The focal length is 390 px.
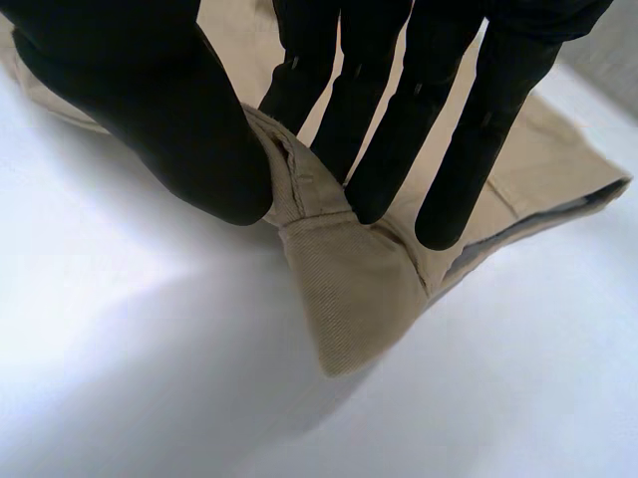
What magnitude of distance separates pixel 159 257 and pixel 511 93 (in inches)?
6.13

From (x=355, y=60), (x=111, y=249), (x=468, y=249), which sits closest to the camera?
(x=355, y=60)

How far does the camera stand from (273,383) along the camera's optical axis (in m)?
0.167

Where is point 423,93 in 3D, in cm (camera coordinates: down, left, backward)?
(-4.6, -3.5, -12.7)

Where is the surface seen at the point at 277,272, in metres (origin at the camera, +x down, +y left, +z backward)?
(0.018, 0.019, -0.197)

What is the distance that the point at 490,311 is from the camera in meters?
0.225

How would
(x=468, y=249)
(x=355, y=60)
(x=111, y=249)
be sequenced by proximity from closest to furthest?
(x=355, y=60)
(x=111, y=249)
(x=468, y=249)

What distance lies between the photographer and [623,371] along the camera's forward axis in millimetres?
229

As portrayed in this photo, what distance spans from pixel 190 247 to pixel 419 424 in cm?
13.4

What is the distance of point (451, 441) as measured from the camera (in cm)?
17.5

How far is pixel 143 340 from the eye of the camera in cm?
16.1

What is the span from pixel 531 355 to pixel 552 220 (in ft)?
0.418

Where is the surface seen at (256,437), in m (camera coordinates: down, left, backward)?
(0.080, 0.023, -0.154)

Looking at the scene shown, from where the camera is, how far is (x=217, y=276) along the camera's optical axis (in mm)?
186

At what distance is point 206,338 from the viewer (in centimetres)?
16.9

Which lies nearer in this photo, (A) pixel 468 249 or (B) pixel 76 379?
(B) pixel 76 379

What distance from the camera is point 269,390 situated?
16.4 centimetres

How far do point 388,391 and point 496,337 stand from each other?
7.7 centimetres

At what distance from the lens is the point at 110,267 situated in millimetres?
174

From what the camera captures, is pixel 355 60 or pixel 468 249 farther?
pixel 468 249

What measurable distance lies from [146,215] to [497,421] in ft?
0.649

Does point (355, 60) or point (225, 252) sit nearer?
point (355, 60)

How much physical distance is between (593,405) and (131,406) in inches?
9.02
